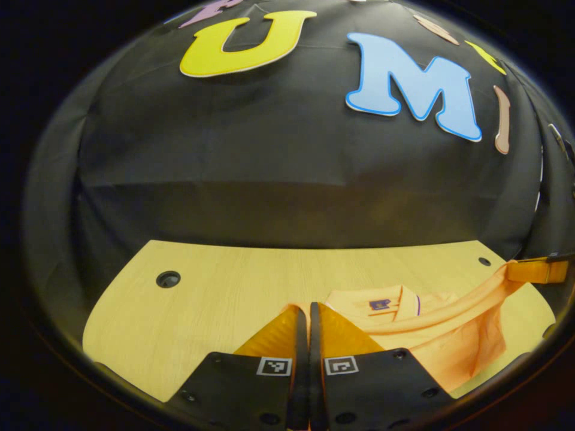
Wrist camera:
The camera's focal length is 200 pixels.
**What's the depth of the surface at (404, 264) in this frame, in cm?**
The depth is 40.0 cm.

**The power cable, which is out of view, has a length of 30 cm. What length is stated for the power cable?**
The stated length of the power cable is 30 cm.

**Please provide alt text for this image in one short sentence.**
A robotic gripper faces a tabletop with a garment on it, in front of a dark wall decorated with large letters.

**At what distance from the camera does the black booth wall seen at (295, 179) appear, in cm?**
Looks like 39.3 cm.

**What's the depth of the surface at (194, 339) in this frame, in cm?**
Its depth is about 21.0 cm.

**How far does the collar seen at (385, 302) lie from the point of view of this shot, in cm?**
About 28.4 cm.

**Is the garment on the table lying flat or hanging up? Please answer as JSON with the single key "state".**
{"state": "lying flat"}

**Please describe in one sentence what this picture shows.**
A wide-angle view shows a gripper over a light wooden table on which a peach-coloured garment lies, with colourful letters on a black backdrop behind it.

